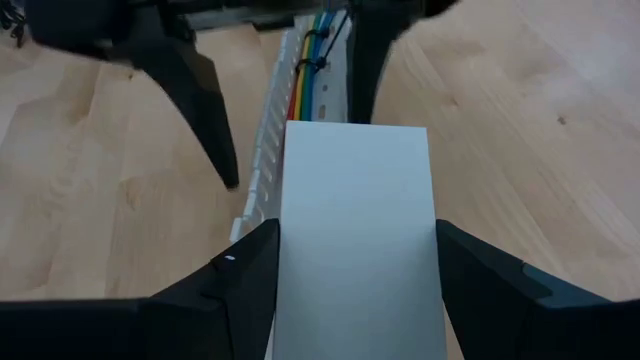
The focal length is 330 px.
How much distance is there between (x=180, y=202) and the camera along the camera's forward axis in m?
0.208

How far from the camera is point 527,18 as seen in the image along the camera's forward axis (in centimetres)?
23.5

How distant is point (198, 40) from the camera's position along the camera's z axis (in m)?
0.276

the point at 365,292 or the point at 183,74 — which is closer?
the point at 365,292

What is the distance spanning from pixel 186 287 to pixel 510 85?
0.742 ft

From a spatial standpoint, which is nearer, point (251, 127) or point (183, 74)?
point (183, 74)

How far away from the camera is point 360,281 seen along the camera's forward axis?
98 mm

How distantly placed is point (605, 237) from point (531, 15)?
6.56 inches

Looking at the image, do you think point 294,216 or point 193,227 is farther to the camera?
point 193,227

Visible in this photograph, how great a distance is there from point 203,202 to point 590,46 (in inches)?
10.84

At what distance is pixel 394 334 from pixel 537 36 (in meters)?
0.236

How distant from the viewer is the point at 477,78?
0.218 m

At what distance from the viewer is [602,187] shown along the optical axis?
17.5 centimetres

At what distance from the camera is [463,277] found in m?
0.081

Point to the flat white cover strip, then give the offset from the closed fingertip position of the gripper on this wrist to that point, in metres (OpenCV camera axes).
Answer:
(356, 230), offset (0.000, -0.003, -0.006)

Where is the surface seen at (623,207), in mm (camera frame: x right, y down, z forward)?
(157, 14, 169)

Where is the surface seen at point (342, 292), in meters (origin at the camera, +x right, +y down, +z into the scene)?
(0.006, 0.033, 0.097)

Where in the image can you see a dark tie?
(312,61)

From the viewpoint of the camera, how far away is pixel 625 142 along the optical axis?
0.184 m
